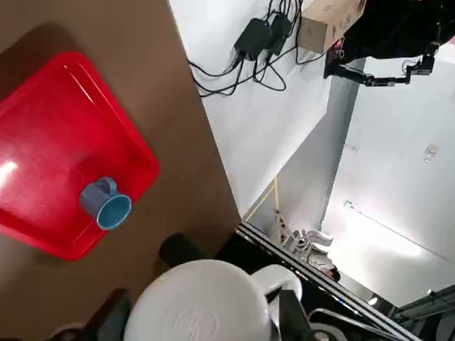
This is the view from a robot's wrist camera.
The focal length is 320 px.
Need depth of the blue cup at (109, 206) from the camera. I need it in meters. -> 0.580
what depth is the white cup at (201, 330) at
I need it in meters. -> 0.130
How wide is the blue cup at (109, 206), for grasping purposes, in meters? -> 0.062
